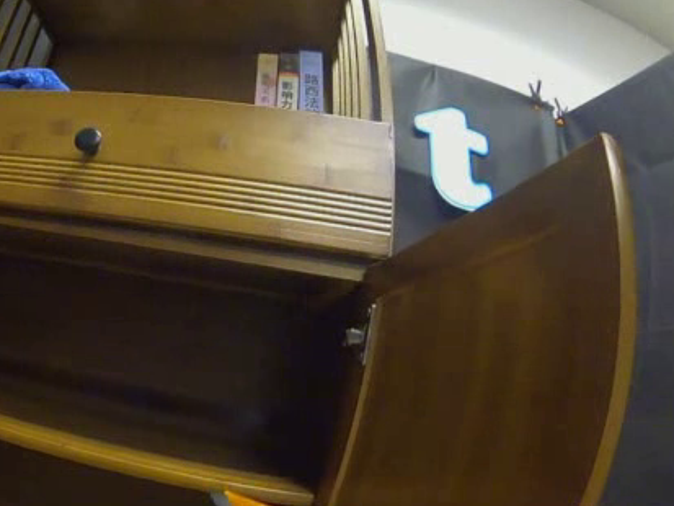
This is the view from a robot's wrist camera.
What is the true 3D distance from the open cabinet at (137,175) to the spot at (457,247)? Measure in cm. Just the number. 29.6
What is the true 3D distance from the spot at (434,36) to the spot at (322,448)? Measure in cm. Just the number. 154.5
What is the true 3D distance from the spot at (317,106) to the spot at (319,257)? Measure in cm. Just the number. 39.2
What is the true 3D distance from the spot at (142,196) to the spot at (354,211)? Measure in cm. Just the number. 19.4
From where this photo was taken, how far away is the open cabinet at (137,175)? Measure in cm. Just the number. 45.0
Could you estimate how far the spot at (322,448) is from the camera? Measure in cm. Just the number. 46.5
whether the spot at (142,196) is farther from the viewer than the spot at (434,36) Nope
